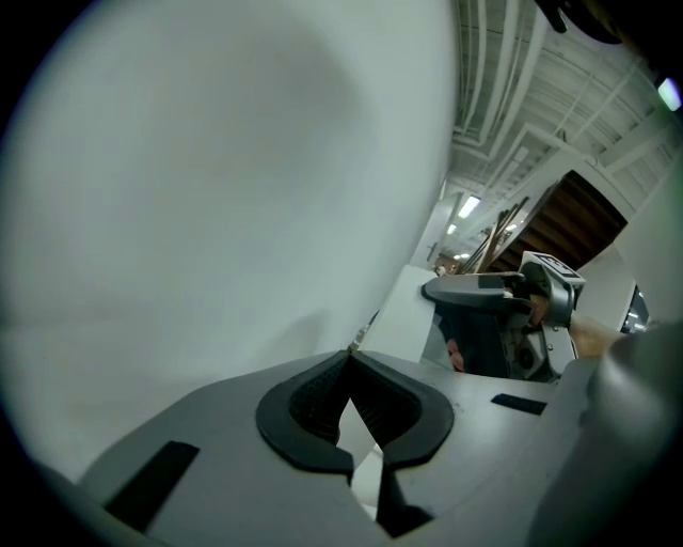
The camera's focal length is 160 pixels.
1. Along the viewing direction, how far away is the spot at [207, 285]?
0.172 meters
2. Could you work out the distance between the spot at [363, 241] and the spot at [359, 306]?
0.479 meters
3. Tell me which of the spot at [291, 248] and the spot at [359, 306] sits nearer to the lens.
The spot at [291, 248]
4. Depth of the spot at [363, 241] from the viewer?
0.533 meters
